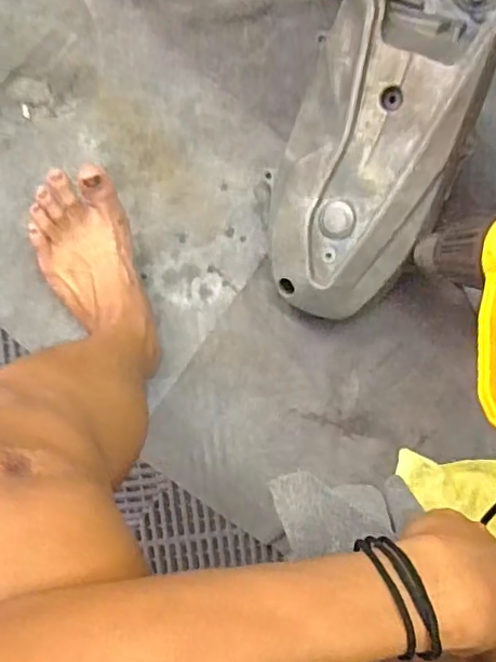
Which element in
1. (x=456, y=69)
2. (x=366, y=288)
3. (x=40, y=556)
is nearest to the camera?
(x=40, y=556)

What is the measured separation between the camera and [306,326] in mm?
755

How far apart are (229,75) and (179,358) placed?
13.34 inches

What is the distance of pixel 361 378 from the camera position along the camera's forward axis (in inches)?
29.57

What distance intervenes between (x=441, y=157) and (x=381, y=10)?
0.141m

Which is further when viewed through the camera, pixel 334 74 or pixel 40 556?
pixel 334 74

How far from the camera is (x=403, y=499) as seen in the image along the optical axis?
0.603 metres

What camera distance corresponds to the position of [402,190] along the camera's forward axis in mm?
628

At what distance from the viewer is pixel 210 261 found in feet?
2.504

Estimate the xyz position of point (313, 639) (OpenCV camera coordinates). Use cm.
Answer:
(2.8, 12.8, 24.1)

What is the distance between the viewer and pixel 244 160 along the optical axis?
0.783 meters

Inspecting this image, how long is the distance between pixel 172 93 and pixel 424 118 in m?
0.313

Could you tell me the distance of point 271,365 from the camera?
0.749m

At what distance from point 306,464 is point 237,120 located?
418 mm

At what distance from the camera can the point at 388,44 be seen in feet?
2.042

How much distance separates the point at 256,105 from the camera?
0.791 meters

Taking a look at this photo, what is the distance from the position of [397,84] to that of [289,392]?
0.335 m

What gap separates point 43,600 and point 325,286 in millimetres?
490

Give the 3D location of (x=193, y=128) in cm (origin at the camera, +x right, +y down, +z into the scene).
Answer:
(-6.4, -23.2, 78.4)

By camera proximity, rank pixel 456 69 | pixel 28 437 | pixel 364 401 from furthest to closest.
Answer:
pixel 364 401 > pixel 456 69 > pixel 28 437

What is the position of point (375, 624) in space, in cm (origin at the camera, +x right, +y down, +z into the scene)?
(5.6, 12.7, 25.3)

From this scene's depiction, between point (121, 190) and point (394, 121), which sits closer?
point (394, 121)
